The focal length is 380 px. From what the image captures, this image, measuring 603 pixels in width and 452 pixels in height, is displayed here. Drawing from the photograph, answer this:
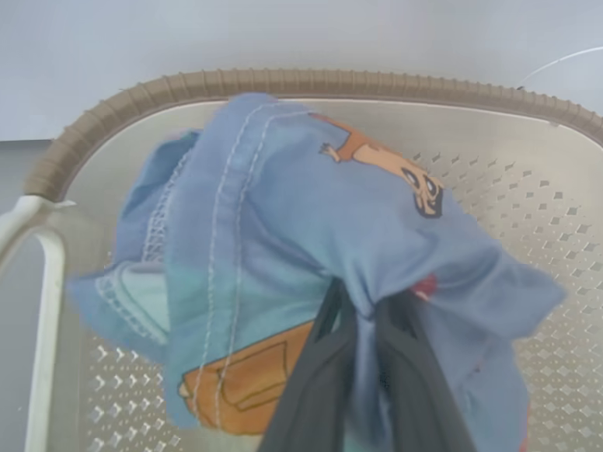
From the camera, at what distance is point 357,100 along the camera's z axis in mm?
180

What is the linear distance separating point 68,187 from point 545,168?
0.774 feet

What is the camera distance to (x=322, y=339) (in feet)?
0.25

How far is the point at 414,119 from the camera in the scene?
0.19 metres

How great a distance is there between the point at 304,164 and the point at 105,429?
154 millimetres

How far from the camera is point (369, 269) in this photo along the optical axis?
0.258 ft

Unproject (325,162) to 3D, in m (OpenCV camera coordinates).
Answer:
(0.006, -0.016, 0.094)

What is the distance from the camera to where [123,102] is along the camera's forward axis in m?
0.16

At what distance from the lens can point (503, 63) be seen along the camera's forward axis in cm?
22.2

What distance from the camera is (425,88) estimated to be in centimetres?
17.6

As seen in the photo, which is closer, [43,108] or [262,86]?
[262,86]

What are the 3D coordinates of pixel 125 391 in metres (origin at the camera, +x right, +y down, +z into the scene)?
(-0.081, 0.077, 0.198)

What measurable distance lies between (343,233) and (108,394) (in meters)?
0.15

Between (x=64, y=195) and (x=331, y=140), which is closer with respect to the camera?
(x=331, y=140)

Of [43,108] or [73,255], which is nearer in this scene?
[73,255]

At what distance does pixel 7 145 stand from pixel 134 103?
19.6 centimetres

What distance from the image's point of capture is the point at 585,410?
202 millimetres

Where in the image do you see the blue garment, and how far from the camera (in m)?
[284,206], 0.091 m

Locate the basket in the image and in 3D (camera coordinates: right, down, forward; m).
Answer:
(346, 81), at (0.020, -0.067, 0.174)
